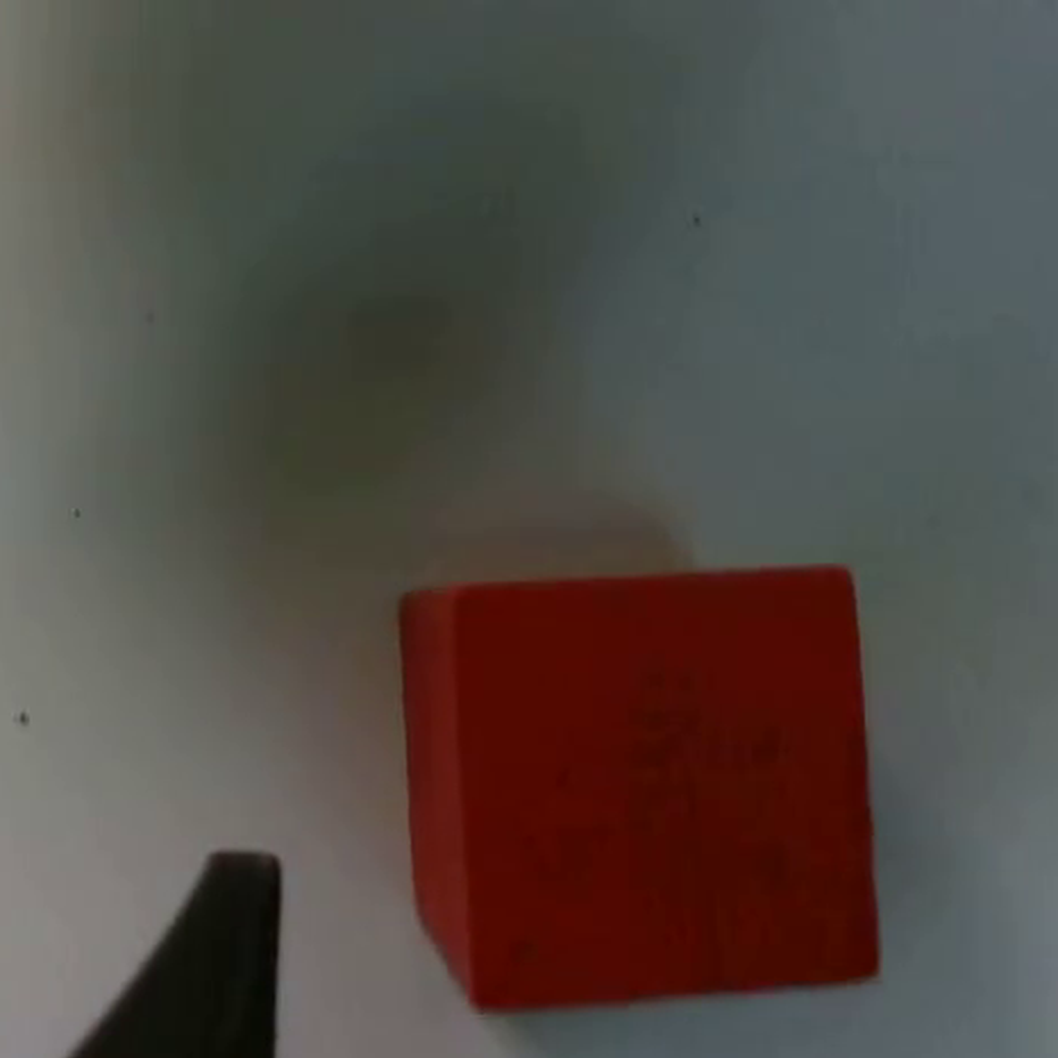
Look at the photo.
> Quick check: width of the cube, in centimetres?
6.2 cm
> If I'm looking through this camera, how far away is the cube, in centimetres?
16.2 cm
